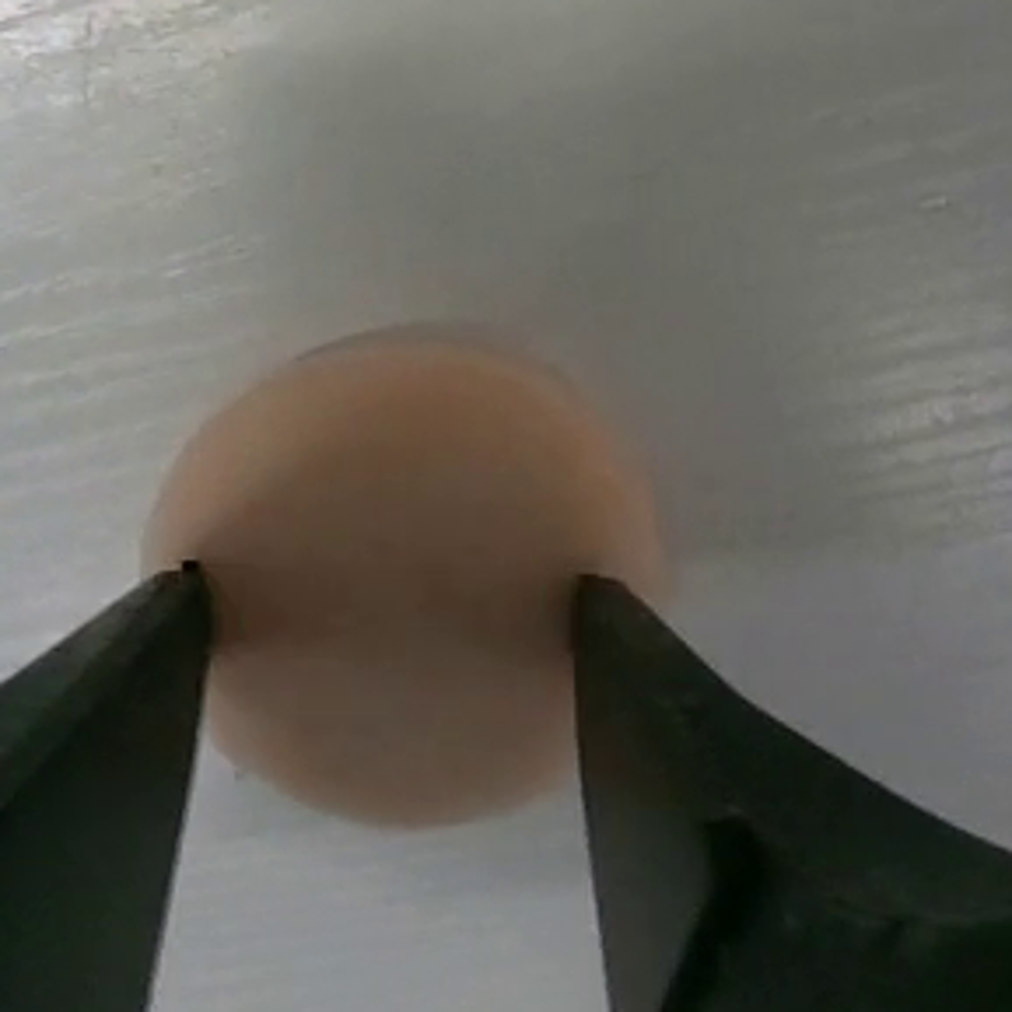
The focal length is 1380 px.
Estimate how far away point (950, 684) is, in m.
0.17
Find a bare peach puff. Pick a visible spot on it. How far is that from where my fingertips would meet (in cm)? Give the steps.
Where the fingertips would meet: pixel (383, 611), depth: about 14.9 cm
Bare peach puff: pixel (400, 656), depth: about 15.5 cm
Forward = object depth - fingertip depth = 15.5 - 14.9 = 0.6 cm
Right of the fingertips: about 0.2 cm
Down from the fingertips: about 0.6 cm
Total distance = sqrt(forward^2 + right^2 + down^2) = sqrt(0.6^2 + 0.2^2 + 0.6^2) = 0.9 cm
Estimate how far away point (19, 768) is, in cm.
9.1
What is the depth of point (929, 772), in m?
0.17
